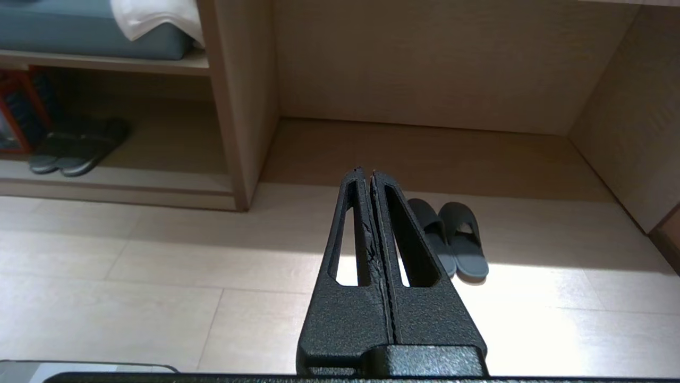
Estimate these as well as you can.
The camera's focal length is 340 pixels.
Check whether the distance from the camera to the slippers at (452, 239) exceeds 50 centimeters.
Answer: Yes
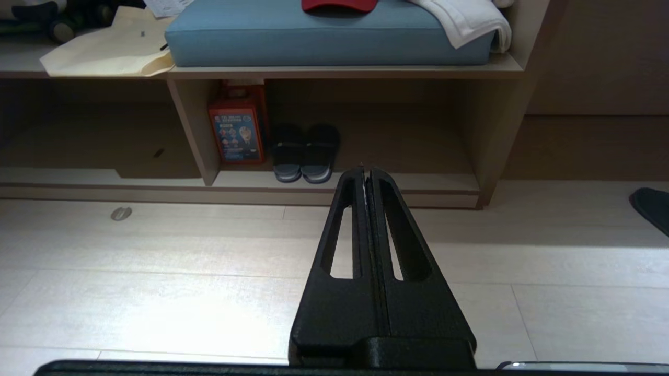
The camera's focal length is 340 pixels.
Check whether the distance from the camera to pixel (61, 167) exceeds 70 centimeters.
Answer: Yes
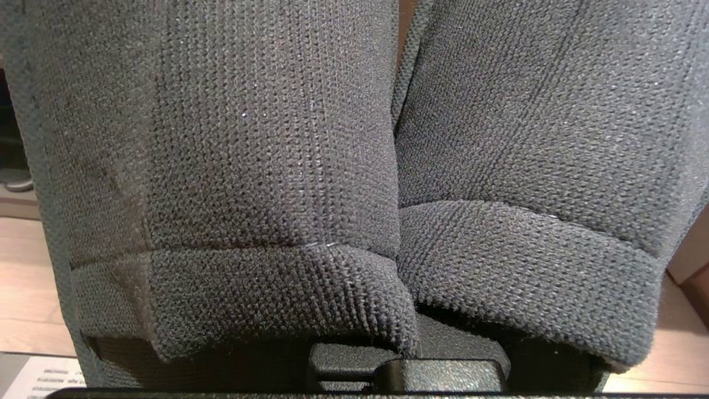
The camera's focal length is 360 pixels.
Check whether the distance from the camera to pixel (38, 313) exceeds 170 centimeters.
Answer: No
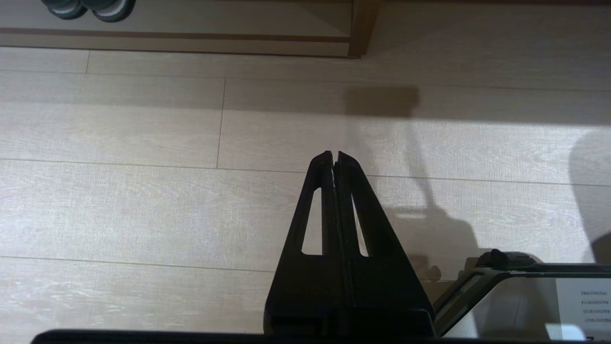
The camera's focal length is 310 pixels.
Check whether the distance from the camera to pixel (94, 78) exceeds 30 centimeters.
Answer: Yes
